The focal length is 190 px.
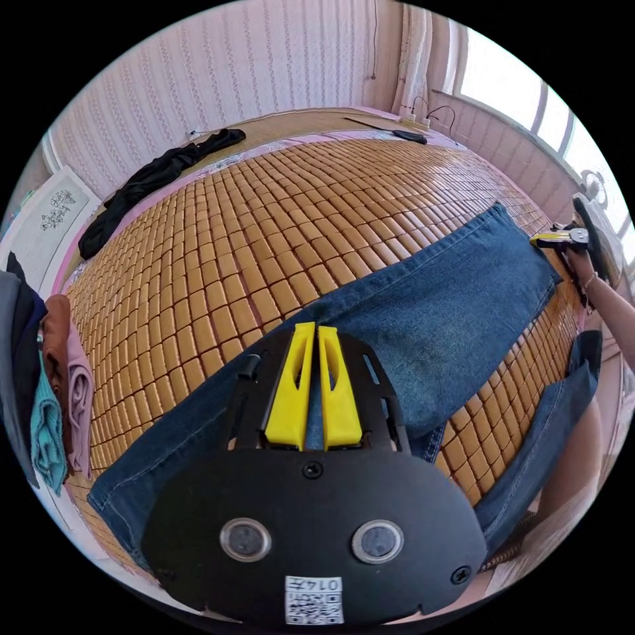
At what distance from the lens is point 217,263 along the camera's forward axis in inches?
8.73

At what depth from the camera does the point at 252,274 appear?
0.213 metres

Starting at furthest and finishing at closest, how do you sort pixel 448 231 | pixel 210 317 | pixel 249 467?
pixel 448 231 > pixel 210 317 > pixel 249 467

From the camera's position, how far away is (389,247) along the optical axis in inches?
9.06

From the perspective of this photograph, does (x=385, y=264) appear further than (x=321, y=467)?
Yes

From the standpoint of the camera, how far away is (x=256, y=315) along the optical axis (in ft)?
0.633

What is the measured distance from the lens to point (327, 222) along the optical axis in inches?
9.72

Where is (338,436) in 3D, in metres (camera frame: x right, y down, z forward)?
(0.007, 0.042, 0.062)

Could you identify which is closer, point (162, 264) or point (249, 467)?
point (249, 467)

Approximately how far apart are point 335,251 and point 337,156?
0.349 metres

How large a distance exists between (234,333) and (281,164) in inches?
16.27

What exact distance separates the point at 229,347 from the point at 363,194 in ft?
1.049

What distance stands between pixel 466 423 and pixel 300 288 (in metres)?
0.238

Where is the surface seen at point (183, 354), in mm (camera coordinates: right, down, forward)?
(-153, 34, 174)

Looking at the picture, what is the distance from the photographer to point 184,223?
0.873 feet

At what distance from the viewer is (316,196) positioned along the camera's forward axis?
27.4cm

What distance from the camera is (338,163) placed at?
1.083 ft

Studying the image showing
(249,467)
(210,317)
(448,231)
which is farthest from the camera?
(448,231)

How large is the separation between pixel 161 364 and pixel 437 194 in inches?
22.05

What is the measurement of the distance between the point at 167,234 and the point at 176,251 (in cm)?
7.7

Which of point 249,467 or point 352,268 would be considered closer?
point 249,467

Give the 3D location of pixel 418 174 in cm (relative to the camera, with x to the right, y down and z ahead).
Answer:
(23.8, -36.1, 32.6)

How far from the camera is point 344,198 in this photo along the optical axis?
0.273 meters
